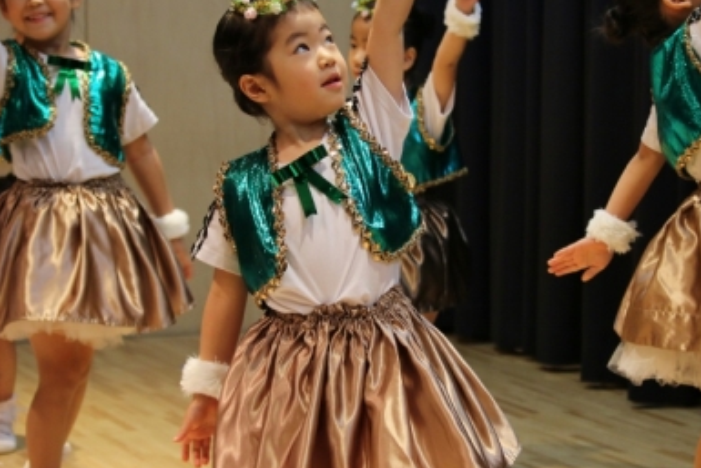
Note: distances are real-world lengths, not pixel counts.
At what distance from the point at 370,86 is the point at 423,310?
182 cm

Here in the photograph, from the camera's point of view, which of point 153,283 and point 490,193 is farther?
point 490,193

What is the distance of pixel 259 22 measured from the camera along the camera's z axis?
8.37ft

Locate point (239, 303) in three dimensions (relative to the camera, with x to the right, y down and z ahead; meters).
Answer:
(-0.19, 0.12, 2.58)

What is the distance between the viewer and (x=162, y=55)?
6.84 m

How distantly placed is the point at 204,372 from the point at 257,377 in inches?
4.6

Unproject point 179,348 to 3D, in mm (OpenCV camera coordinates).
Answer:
(-729, 490, 6578)

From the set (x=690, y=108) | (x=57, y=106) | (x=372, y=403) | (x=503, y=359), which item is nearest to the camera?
(x=372, y=403)

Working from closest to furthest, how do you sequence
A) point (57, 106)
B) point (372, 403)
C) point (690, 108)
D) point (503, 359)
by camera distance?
point (372, 403) < point (690, 108) < point (57, 106) < point (503, 359)

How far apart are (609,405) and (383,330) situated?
2931 mm

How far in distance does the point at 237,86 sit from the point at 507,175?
3594mm

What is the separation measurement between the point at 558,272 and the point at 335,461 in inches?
33.5

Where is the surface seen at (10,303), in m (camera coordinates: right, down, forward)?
(-0.79, 0.16, 3.59)

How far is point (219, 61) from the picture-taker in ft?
8.54

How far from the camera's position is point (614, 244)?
3106 millimetres

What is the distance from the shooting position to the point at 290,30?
2532 mm

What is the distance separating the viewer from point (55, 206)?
3.64 m

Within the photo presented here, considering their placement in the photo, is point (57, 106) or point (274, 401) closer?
point (274, 401)

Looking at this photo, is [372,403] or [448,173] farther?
[448,173]

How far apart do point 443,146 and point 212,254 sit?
1.89 meters

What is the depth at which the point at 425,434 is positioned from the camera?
94.3 inches

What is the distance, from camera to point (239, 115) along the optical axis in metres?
6.98

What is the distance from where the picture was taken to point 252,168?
2545 millimetres
